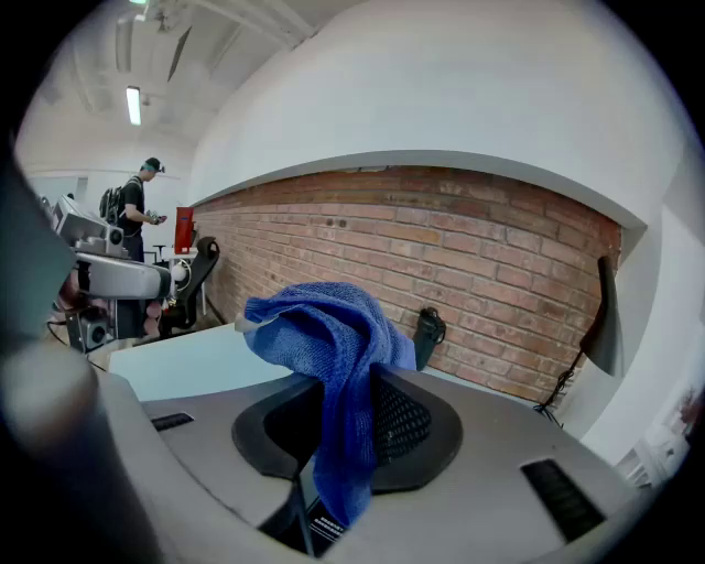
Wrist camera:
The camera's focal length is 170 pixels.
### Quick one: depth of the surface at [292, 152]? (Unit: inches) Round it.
roughly 24 inches

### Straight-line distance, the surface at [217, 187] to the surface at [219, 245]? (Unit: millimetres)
roughly 602 millimetres

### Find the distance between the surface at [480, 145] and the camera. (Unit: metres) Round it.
roughly 0.29 metres

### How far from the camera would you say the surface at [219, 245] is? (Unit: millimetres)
roughly 1460 millimetres

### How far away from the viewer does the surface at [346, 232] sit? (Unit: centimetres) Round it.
roughly 67 centimetres

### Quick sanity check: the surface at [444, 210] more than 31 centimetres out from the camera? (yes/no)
yes

